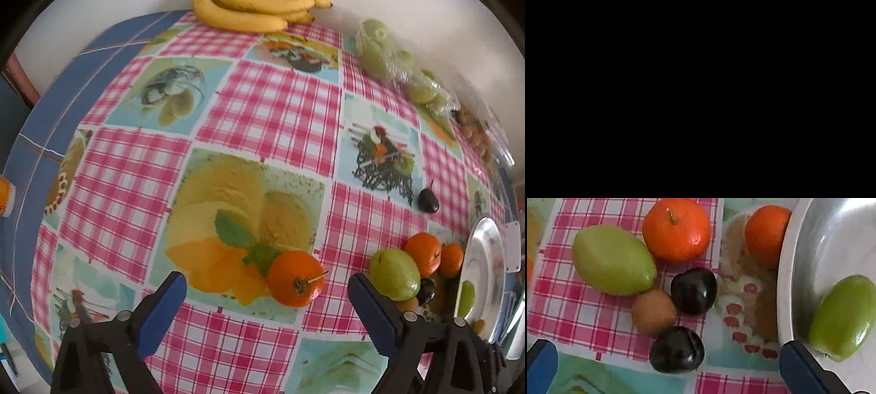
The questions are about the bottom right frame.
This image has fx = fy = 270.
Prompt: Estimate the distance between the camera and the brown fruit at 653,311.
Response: about 0.143 m

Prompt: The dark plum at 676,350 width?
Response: about 0.029 m

